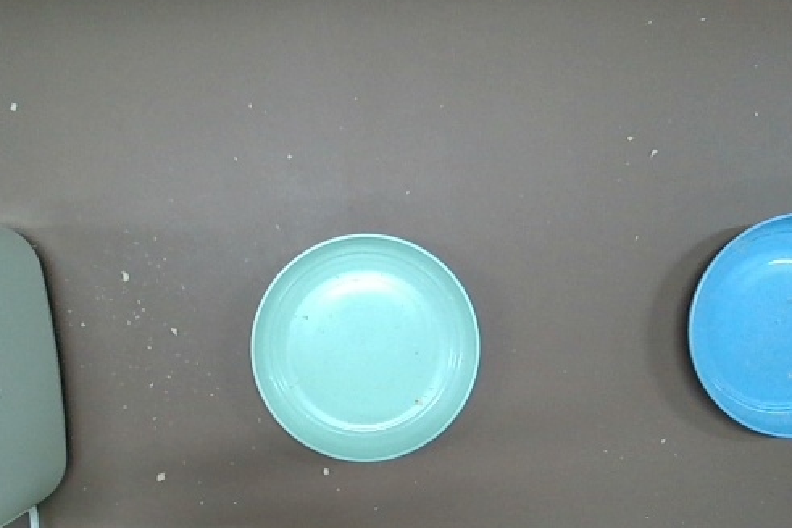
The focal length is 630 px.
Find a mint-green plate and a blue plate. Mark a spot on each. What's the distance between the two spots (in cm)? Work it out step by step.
Mint-green plate: at (363, 347), depth: about 56.0 cm
Blue plate: at (770, 325), depth: about 55.8 cm
Difference across the image: about 36.7 cm
Depth difference = 56.0 - 55.8 = 0.2 cm
Total distance = sqrt(difference across the image^2 + depth difference^2) = sqrt(36.7^2 + 0.2^2) = 36.7 cm
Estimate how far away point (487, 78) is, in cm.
54.9
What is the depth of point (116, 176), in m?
0.553
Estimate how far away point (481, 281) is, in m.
0.562
